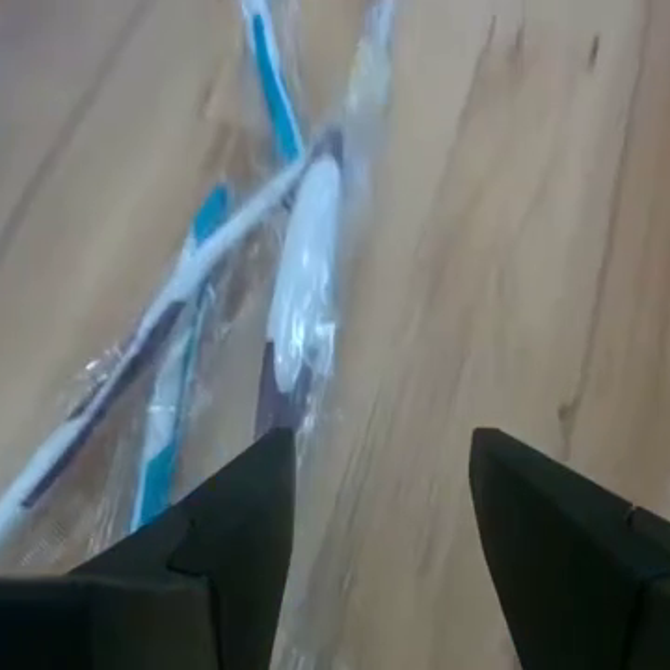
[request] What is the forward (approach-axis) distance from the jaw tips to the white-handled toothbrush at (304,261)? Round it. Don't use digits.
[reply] Eight centimetres.
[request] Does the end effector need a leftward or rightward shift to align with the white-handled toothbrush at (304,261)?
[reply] Left.
